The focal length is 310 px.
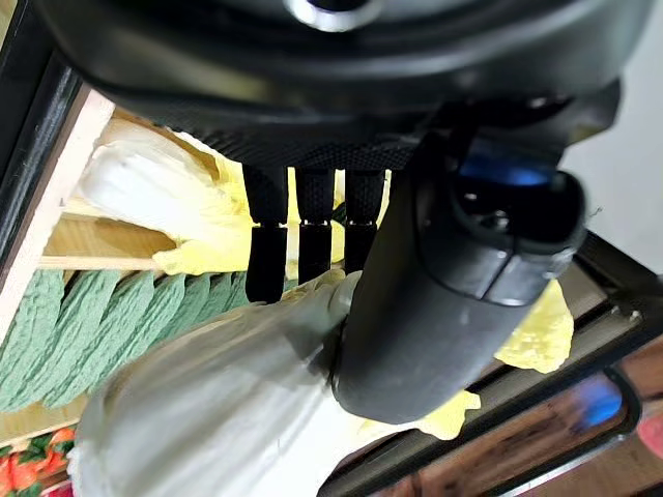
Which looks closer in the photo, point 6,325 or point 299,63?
point 299,63

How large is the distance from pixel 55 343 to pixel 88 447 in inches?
14.76

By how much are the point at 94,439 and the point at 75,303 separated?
0.337 meters

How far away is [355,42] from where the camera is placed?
0.141ft

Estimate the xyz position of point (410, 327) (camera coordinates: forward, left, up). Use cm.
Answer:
(5.8, -1.2, -1.2)

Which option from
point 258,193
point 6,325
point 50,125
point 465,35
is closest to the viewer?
point 465,35

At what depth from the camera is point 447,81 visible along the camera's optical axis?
0.046 metres

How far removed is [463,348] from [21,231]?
0.310 metres

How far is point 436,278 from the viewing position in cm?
5.0

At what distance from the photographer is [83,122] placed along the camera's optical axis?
194 millimetres

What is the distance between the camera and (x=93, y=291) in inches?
13.26

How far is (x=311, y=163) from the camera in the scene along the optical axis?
0.079m

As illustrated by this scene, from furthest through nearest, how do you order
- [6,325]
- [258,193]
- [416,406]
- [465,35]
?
[6,325]
[258,193]
[416,406]
[465,35]

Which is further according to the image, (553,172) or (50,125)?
(50,125)

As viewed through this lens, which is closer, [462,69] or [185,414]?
[462,69]

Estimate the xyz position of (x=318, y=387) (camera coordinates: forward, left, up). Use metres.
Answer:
(0.080, 0.007, -0.032)

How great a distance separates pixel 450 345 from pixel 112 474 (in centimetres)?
9.1

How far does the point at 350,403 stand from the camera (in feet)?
0.250

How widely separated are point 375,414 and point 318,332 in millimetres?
24

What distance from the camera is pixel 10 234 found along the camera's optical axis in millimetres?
227

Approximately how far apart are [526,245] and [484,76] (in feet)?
0.082

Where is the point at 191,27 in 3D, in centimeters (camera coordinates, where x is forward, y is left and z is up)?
(4.2, 2.1, 3.2)

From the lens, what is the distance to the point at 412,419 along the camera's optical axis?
76 millimetres
